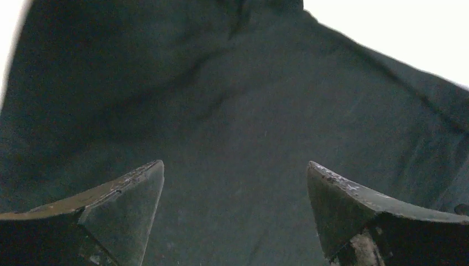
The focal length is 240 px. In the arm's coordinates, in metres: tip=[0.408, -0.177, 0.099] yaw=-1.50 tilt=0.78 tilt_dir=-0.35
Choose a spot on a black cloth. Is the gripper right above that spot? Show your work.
Black cloth: at (219, 87)
Spot straight below the gripper: (199, 140)
Gap right in the image ≈ 0.020 m
Gap up in the image ≈ 0.051 m
Image right, in the arm's axes = (cos(yaw), sin(yaw)) = (cos(-1.50), sin(-1.50)) = (0.071, -0.997)
Image up, in the arm's axes = (-sin(yaw), cos(yaw)) = (0.997, 0.071)
Move = gap right · image right + gap up · image up = 0.020 · (0.071, -0.997) + 0.051 · (0.997, 0.071) = (0.052, -0.016) m
Target = tip + move = (0.408, -0.177) + (0.052, -0.016) = (0.460, -0.193) m
Length of the move = √(0.052² + (-0.016)²) = 0.054 m
Lined up (within 0.02 m)? 0.054 ≥ 0.02, so no
